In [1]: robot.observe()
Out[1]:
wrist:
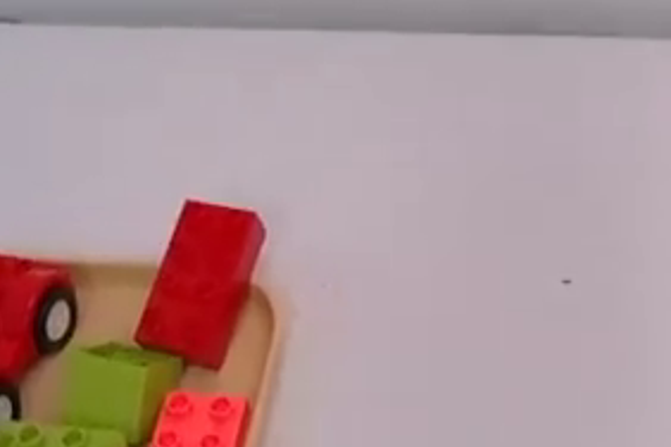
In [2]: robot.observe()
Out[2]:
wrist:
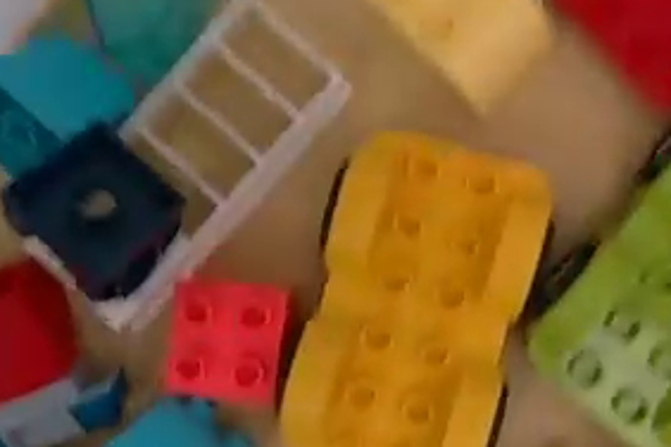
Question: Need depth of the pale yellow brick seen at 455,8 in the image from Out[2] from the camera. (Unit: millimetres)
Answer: 259mm

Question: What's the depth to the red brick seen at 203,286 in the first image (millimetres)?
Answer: 363mm

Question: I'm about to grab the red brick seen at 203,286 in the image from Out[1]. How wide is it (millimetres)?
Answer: 38mm

